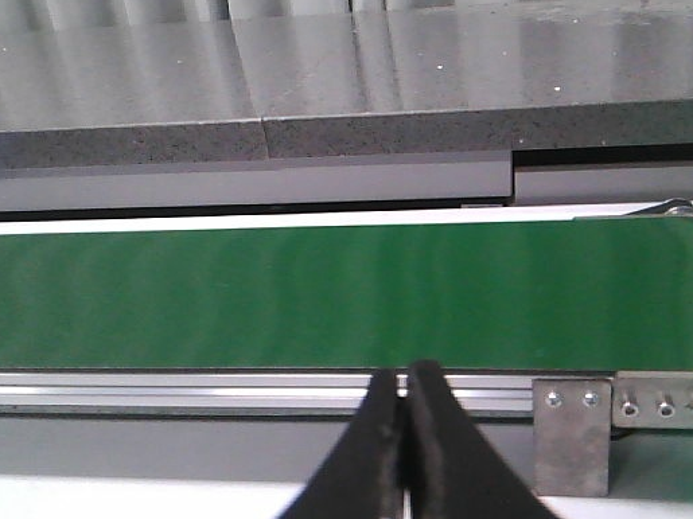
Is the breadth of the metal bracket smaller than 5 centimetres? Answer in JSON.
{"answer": true}
